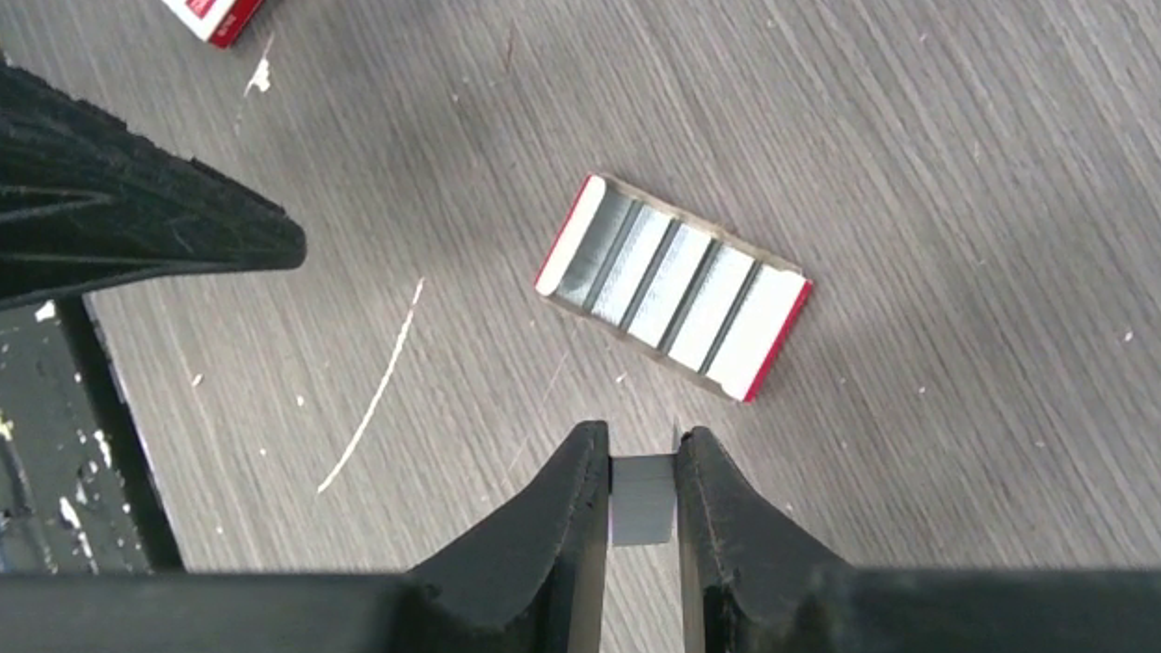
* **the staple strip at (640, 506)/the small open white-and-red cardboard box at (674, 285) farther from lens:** small open white-and-red cardboard box
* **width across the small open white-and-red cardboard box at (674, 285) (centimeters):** 4
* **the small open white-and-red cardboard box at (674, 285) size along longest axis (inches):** 3
